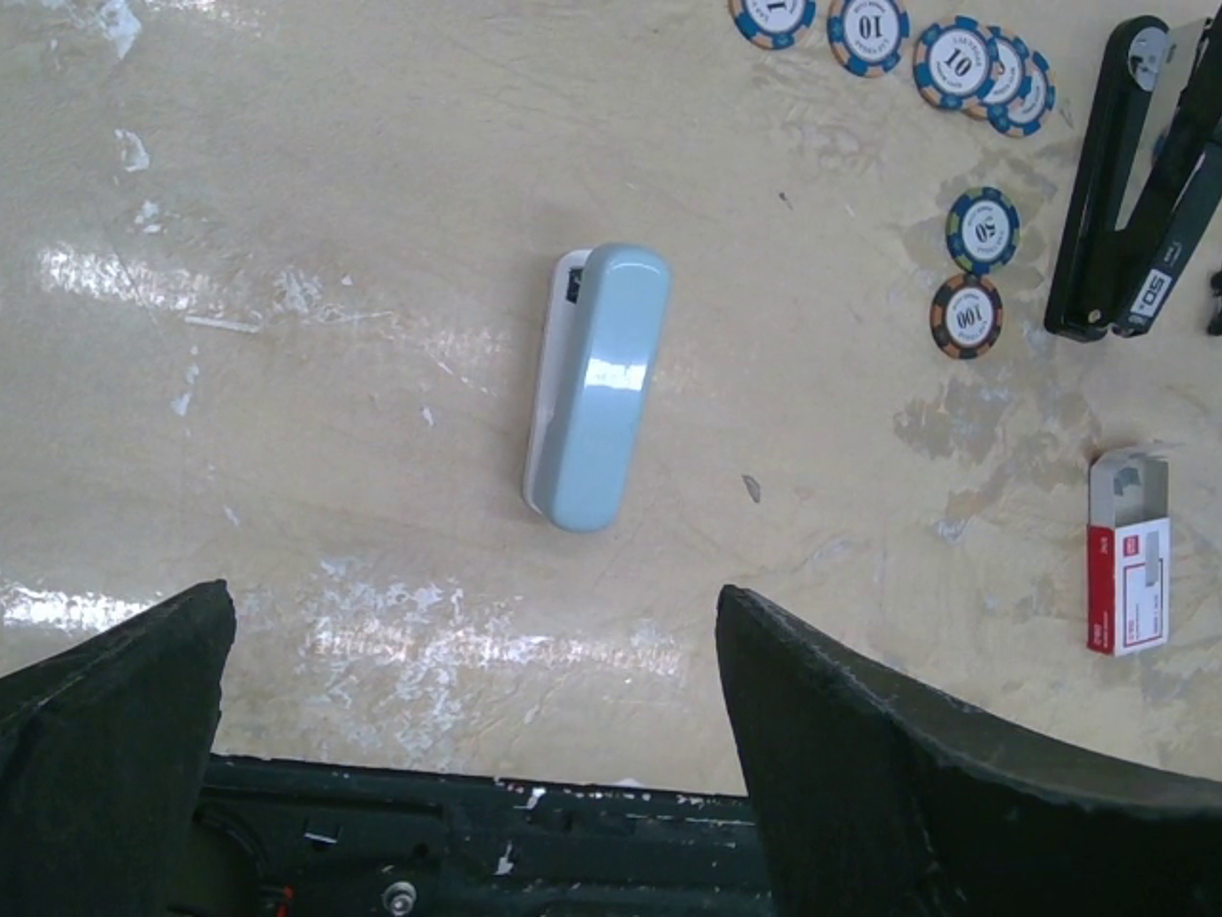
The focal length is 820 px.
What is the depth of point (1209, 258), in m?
0.420
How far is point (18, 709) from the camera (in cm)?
8.7
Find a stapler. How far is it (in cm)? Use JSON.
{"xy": [1194, 81], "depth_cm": 34.9}
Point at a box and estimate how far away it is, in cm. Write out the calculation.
Location: (1127, 472)
Edge pixels: (1130, 449), (1130, 652)
Size in pixels = 652 - 449 = 203 px
Actual size ≈ 10.4 cm
Depth = focal length * actual size / size in pixels = 820 * 10.4 / 203 = 42.0 cm
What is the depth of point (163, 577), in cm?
29.9
